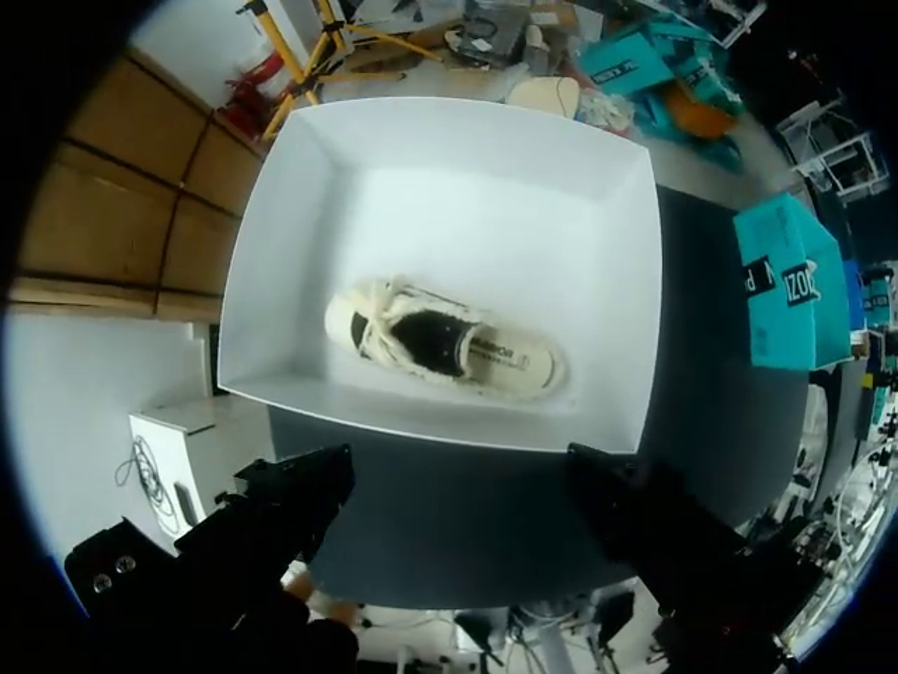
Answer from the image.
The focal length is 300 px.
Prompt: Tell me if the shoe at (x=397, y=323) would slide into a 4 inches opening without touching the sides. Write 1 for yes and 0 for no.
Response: 1

